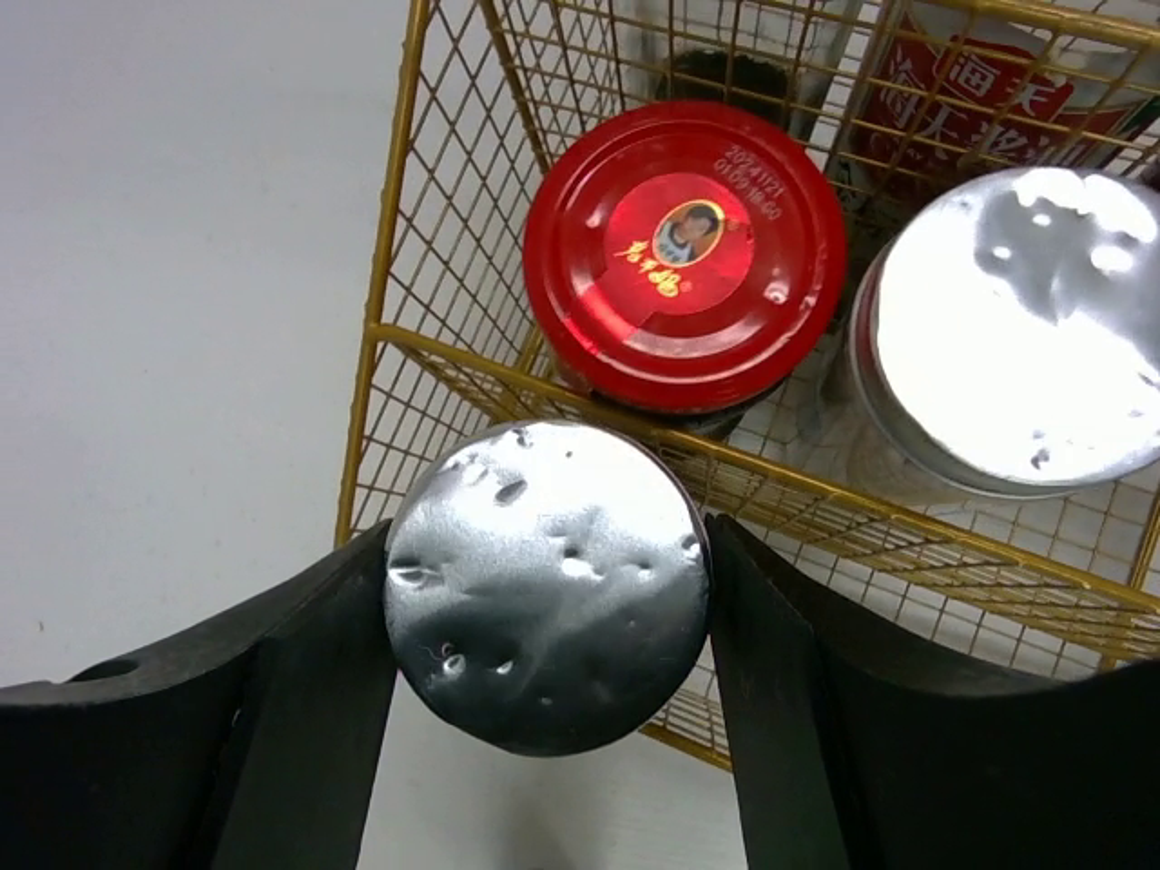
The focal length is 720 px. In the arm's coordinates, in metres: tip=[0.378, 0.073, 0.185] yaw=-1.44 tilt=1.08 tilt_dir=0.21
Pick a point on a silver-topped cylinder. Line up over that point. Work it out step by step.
Silver-topped cylinder: pixel (546, 602)
Where the gripper would land: (558, 532)
Gap right in the image ~ 0.004 m
Gap up in the image ~ -0.014 m
Image right, in the arm's axes = (cos(yaw), sin(yaw)) = (cos(-1.44), sin(-1.44)) = (0.130, -0.991)
Image up, in the arm's axes = (-sin(yaw), cos(yaw)) = (0.991, 0.130)
Move = gap right * image right + gap up * image up = 0.004 * (0.130, -0.991) + (-0.014) * (0.991, 0.130) = (-0.013, -0.006) m
Target = tip + move = (0.378, 0.073) + (-0.013, -0.006) = (0.365, 0.067) m
Distance to move = sqrt((-0.013)**2 + (-0.006)**2) = 0.014 m
Already lined up (within 0.02 m)? 0.014 < 0.02, so yes
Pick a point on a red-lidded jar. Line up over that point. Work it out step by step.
Red-lidded jar: pixel (686, 236)
Where the gripper would land: (558, 532)
Gap right in the image ~ 0.030 m
Gap up in the image ~ 0.058 m
Image right, in the arm's axes = (cos(yaw), sin(yaw)) = (cos(-1.44), sin(-1.44)) = (0.130, -0.991)
Image up, in the arm's axes = (-sin(yaw), cos(yaw)) = (0.991, 0.130)
Move = gap right * image right + gap up * image up = 0.030 * (0.130, -0.991) + 0.058 * (0.991, 0.130) = (0.061, -0.022) m
Target = tip + move = (0.378, 0.073) + (0.061, -0.022) = (0.439, 0.051) m
Distance to move = sqrt(0.061**2 + (-0.022)**2) = 0.065 m
Already lined up (within 0.02 m)? 0.065 >= 0.02, so no
